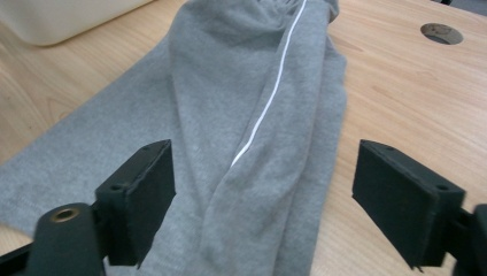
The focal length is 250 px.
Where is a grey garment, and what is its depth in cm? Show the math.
Location: (190, 98)
Opposite edges: (40, 137), (338, 137)
Apparent span = 338 - 40 = 298 px
Real span ~ 25.5 cm
Depth = focal length * real span / apparent span = 250 * 25.5 / 298 = 21.4 cm
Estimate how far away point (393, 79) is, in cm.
27.0
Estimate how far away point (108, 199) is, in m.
0.062
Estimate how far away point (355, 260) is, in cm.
16.5
